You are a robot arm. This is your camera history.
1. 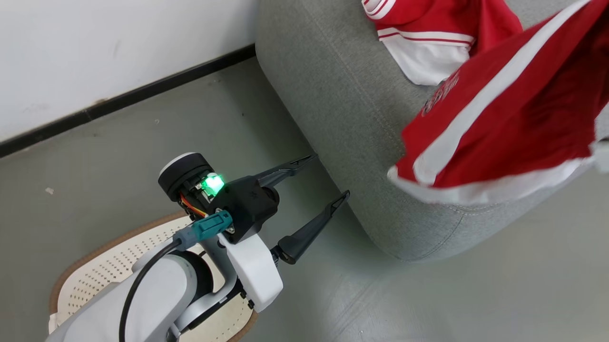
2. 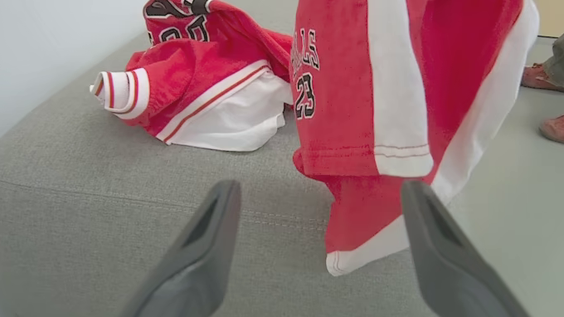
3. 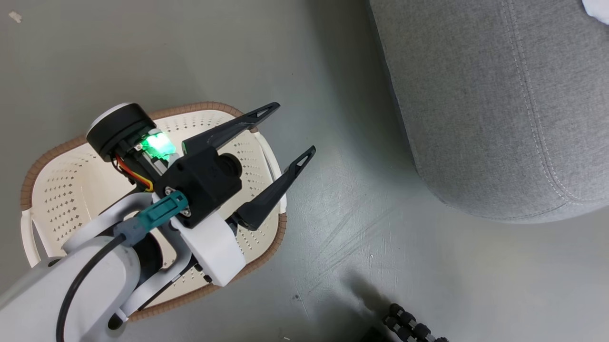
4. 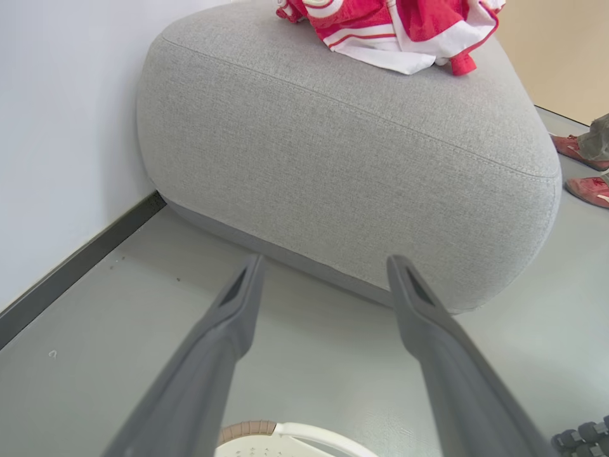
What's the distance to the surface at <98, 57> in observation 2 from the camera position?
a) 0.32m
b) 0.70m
b
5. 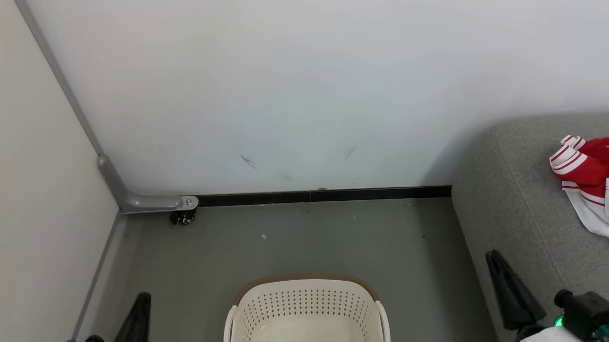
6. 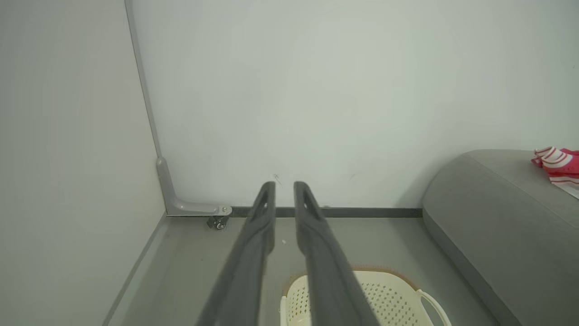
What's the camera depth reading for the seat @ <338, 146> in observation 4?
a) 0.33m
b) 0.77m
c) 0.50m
a
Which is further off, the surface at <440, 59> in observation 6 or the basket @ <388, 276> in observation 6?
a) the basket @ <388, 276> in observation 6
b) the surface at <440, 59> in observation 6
b
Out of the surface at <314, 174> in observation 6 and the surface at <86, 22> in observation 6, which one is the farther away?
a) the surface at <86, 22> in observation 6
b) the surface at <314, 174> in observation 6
b
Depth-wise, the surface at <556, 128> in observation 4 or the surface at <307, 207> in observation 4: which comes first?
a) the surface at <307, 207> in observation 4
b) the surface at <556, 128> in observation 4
a
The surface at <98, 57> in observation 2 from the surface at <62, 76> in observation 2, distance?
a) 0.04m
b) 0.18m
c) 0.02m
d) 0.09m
d
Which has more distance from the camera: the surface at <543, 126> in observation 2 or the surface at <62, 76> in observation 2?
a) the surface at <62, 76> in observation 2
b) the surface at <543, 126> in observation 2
b
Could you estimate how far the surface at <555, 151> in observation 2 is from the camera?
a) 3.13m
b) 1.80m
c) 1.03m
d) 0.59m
c
